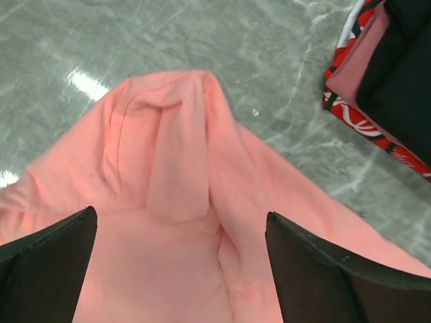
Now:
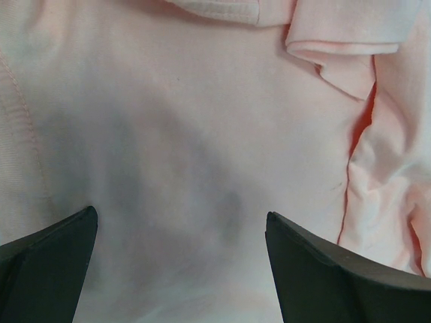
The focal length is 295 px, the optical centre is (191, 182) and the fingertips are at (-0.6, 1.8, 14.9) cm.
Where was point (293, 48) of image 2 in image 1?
[151, 214]
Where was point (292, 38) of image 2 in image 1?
[147, 211]
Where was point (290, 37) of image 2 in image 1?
[146, 210]
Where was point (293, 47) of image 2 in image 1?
[150, 213]
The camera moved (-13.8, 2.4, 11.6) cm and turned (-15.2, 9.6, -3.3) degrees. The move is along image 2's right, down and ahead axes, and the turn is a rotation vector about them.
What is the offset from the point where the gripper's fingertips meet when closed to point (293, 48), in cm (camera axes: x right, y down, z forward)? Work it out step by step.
In image 1: (151, 214)
Lens distortion: small
With the camera's turn undone = (151, 214) rotated by (15.2, -9.6, 3.3) degrees = (99, 131)
Shift in x = 99 - 293 = -194 px
Pixels from centre = 99 - 191 = -92 px
Depth = (focal length · move right - pixels from centre · move ahead) / shift = (295 · (-13.8) - (-92) · 11.6) / (-194) = (-4071 - (-1067.2)) / (-194) = -3003.8 / (-194) = 15.5 cm
Right of the camera = (x - centre x) · depth / focal length = (293 - 191) · 15.5 / 295 = 5.4 cm
Down from the camera = (y - centre y) · depth / focal length = (48 - 182) · 15.5 / 295 = -7.0 cm
Offset = (right, down, depth) - fingertips = (5.4, -7.0, 15.5) - (-0.6, 1.8, 14.9) = (6.0, -8.8, 0.6) cm
Between the fingers? no
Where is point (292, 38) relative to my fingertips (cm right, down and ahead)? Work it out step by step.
In image 1: (147, 211)
Lens distortion: small
With the camera's turn undone = (147, 211) rotated by (15.2, -9.6, 3.3) degrees = (94, 127)
Shift in x = 94 - 292 = -198 px
Pixels from centre = 94 - 191 = -97 px
Depth = (focal length · move right - pixels from centre · move ahead) / shift = (295 · (-13.8) - (-97) · 11.6) / (-198) = (-4071 - (-1125.2)) / (-198) = -2945.8 / (-198) = 14.9 cm
Right of the camera = (x - centre x) · depth / focal length = (292 - 191) · 14.9 / 295 = 5.1 cm
Down from the camera = (y - centre y) · depth / focal length = (38 - 182) · 14.9 / 295 = -7.3 cm
Offset = (right, down, depth) - fingertips = (5.1, -7.3, 14.9) - (-0.6, 1.8, 14.9) = (5.7, -9.1, 0.0) cm
Between the fingers? no
